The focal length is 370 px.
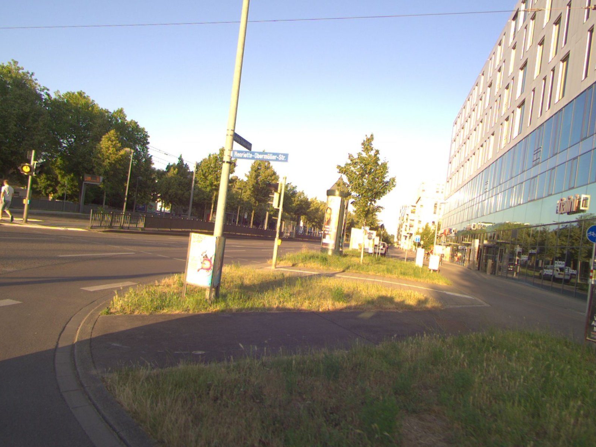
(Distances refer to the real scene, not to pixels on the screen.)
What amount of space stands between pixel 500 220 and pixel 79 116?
177 feet

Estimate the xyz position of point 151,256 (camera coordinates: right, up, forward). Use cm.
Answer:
(-463, -101, 1169)

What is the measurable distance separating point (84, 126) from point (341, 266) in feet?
171

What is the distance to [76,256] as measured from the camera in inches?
370

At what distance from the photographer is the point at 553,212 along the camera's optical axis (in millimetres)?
21536

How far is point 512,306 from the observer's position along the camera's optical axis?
35.6 feet

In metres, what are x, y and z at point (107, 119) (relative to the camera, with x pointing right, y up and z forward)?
(-25.22, 13.25, 49.31)

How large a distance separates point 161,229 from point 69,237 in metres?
11.8

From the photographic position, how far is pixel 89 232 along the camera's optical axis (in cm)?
1610

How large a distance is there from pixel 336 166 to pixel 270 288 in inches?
506

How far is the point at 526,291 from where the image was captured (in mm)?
17991

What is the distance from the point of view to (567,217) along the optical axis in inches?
783

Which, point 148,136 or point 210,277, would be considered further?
point 148,136

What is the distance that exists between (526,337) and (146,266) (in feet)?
28.8

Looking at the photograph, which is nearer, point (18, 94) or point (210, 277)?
point (210, 277)

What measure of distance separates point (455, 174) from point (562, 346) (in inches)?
2340

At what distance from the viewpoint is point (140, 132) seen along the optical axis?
6077 centimetres

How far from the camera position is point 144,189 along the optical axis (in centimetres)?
5777

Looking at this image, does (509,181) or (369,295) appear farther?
(509,181)

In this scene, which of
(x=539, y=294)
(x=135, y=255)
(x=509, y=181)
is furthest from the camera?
(x=509, y=181)

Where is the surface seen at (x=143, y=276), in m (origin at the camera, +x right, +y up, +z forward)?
(-3.44, -1.14, 8.23)

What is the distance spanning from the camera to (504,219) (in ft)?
101

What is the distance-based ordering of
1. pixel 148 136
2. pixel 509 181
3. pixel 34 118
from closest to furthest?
1. pixel 509 181
2. pixel 34 118
3. pixel 148 136
